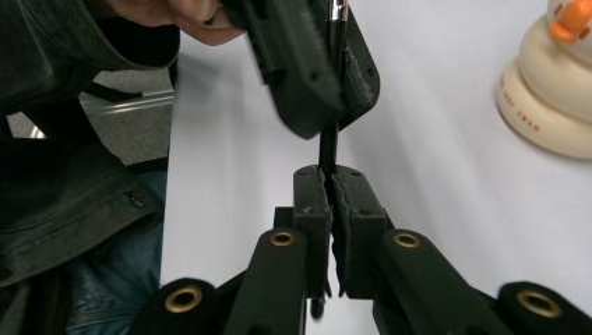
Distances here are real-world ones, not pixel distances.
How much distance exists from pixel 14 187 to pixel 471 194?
382 millimetres

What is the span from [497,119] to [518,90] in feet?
0.10

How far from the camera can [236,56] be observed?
30.7cm

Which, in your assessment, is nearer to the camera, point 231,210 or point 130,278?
point 231,210

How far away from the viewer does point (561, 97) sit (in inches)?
7.17

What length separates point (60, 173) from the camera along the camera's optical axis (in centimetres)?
30.0

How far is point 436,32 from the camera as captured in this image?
29.5 cm

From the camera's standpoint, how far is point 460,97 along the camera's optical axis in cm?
25.1

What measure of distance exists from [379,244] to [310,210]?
0.75 inches

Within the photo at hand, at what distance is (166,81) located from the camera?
1.17m

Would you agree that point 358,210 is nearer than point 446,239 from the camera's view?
Yes

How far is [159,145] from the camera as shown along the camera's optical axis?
1.02m

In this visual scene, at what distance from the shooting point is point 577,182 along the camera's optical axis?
0.663ft

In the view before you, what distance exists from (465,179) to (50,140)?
42.1 centimetres

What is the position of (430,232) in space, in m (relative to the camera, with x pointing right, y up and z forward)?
(0.087, -0.042, 0.195)

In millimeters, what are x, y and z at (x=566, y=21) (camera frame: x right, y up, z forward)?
(145, 78, 162)
